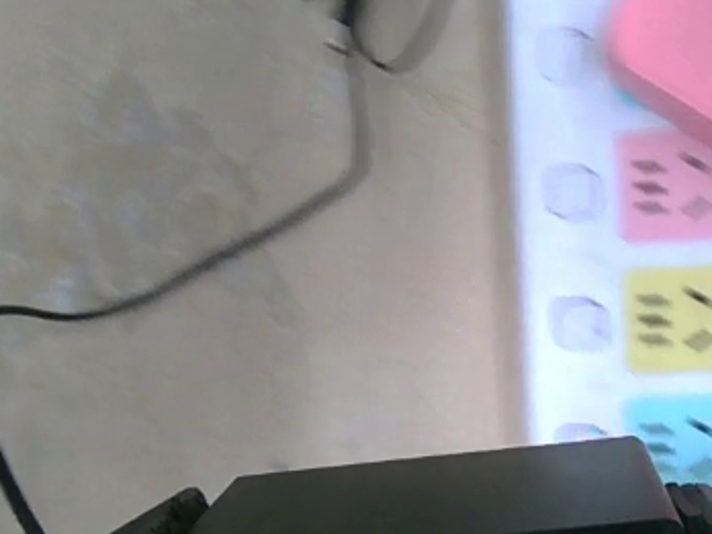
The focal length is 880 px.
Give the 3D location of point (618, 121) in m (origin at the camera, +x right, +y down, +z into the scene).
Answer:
(0.082, -0.045, 0.269)

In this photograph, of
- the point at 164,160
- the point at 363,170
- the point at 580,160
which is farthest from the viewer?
the point at 164,160

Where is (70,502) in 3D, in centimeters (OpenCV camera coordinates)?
(-11.3, 9.5, 36.7)

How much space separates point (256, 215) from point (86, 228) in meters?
0.068

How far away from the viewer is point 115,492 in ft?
1.182

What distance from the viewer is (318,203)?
1.083 feet

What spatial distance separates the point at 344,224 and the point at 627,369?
116 millimetres

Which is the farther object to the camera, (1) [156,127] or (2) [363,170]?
(1) [156,127]

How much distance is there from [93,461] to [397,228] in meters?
0.155

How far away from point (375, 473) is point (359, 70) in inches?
8.23

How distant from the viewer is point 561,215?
275 millimetres

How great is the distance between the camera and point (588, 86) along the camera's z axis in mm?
271

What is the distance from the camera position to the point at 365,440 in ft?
1.082

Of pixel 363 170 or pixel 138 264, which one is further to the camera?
pixel 138 264

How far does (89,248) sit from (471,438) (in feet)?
0.535

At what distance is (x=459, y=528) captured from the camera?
111 mm

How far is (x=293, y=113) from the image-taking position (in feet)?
1.087

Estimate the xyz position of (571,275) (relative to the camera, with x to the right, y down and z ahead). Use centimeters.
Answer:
(6.9, 0.2, 27.5)

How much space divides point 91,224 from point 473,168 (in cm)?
14.8

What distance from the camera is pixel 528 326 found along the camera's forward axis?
0.281 m

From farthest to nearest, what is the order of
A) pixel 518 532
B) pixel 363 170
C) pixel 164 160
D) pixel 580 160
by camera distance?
pixel 164 160 > pixel 363 170 > pixel 580 160 > pixel 518 532

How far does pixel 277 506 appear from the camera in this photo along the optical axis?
0.430 ft

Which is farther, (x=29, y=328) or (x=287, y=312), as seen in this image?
(x=29, y=328)
